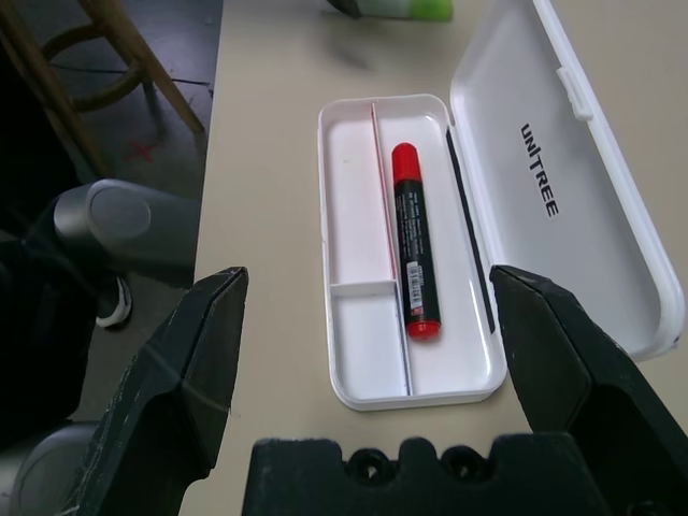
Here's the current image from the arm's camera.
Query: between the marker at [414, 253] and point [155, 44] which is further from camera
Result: point [155, 44]
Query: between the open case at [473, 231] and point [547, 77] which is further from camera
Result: the open case at [473, 231]
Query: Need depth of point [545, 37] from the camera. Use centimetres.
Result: about 19.4 centimetres
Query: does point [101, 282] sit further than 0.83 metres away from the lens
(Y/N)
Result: N
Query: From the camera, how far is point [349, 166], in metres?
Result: about 0.277 metres
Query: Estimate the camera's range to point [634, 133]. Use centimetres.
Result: about 27.8 centimetres
